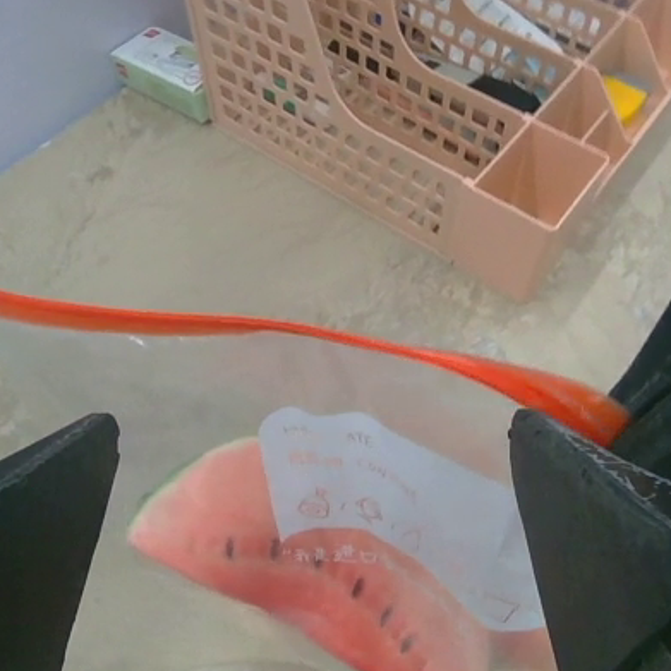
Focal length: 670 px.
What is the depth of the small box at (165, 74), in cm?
60.9
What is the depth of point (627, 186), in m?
0.564
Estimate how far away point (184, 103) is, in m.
0.589
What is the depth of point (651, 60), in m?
0.555
